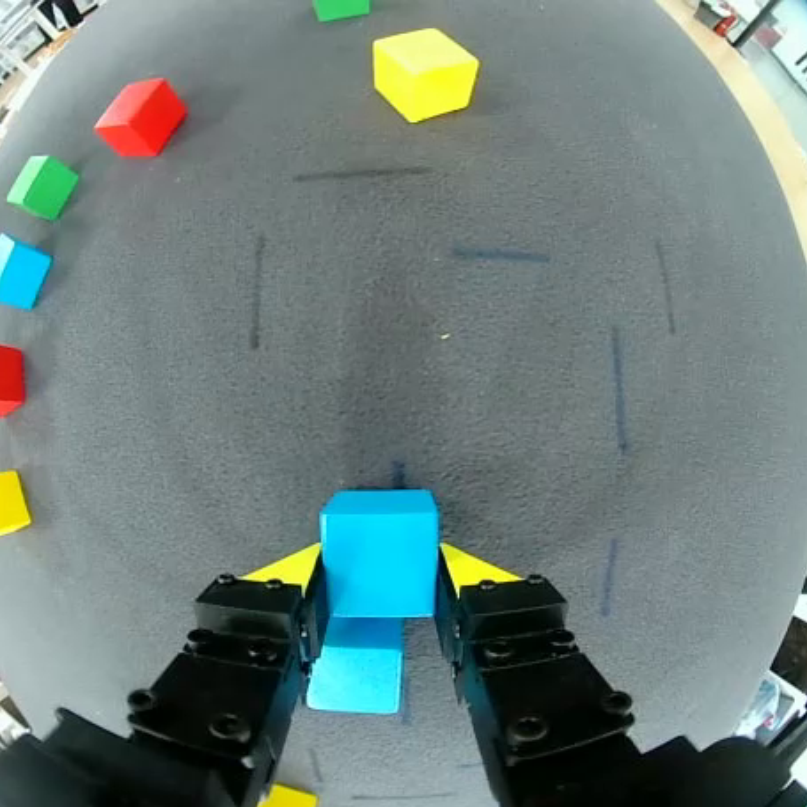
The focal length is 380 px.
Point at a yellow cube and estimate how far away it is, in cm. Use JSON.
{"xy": [421, 93], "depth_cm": 10.5}
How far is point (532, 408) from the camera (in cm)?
12.1
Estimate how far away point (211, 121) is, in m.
0.12
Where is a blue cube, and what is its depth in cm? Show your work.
Position in the image: (376, 532)
Edge pixels: (323, 554), (437, 554)
Span in pixels = 437 - 323 = 114 px
Physical span ≈ 2.9 cm
Depth = focal length · physical span / span in pixels = 380 · 2.9 / 114 = 9.7 cm
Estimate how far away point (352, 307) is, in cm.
12.1
